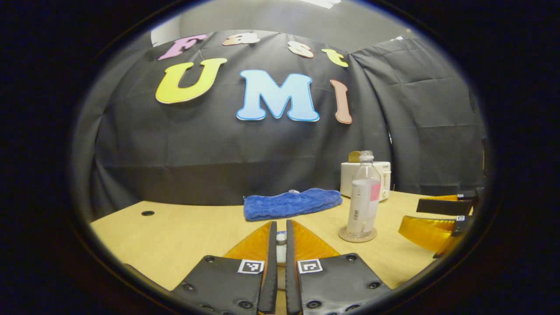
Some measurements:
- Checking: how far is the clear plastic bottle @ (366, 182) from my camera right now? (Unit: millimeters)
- Approx. 228 millimeters.
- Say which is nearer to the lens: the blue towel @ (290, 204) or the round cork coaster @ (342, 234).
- The round cork coaster.
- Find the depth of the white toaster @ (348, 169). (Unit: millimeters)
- Approx. 565 millimeters.
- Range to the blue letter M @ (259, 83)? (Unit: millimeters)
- Approx. 552 millimeters.
